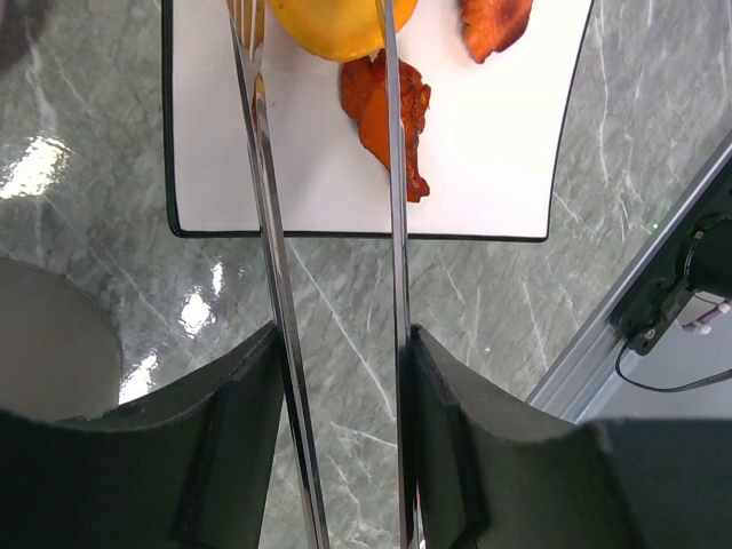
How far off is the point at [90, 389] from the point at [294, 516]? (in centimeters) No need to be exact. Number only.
19

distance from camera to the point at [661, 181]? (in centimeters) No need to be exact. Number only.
35

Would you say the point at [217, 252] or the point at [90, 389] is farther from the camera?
point at [217, 252]

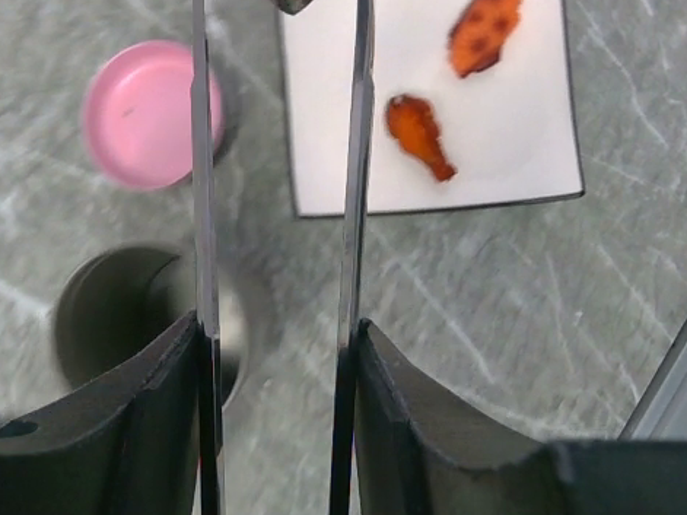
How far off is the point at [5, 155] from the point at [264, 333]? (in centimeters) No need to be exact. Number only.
25

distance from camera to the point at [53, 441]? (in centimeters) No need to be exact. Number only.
7

